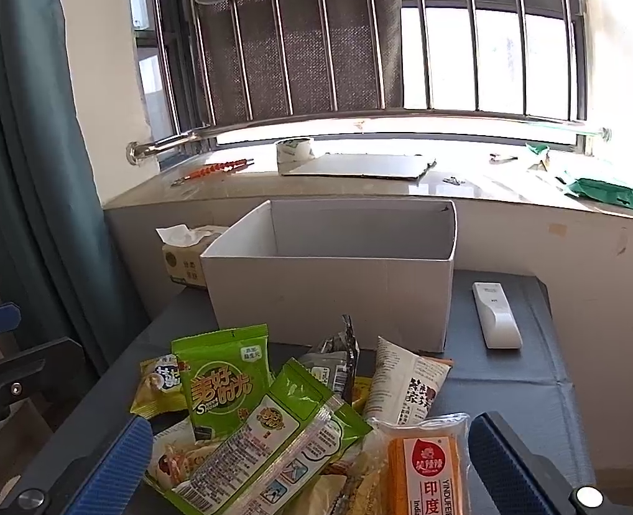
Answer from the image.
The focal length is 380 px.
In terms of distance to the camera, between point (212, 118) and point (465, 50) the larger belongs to point (212, 118).
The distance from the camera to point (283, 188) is 68 cm.
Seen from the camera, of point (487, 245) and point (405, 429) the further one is point (487, 245).
